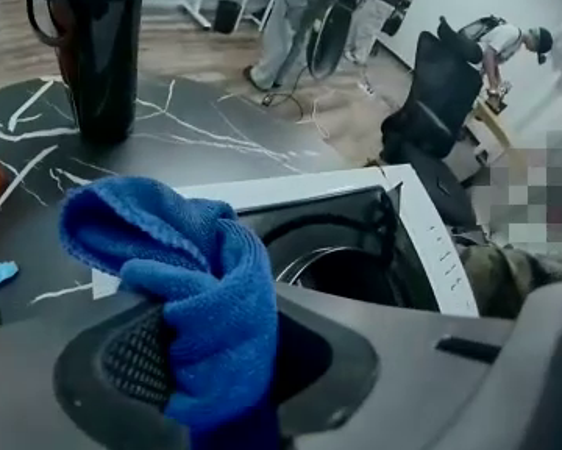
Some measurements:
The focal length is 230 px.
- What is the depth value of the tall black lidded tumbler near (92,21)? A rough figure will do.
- 83 millimeters
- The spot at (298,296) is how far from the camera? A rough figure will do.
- 103 millimeters
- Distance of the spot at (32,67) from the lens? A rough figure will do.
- 682 millimeters
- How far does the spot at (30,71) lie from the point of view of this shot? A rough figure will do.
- 675 millimeters
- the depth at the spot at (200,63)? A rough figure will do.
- 1373 millimeters
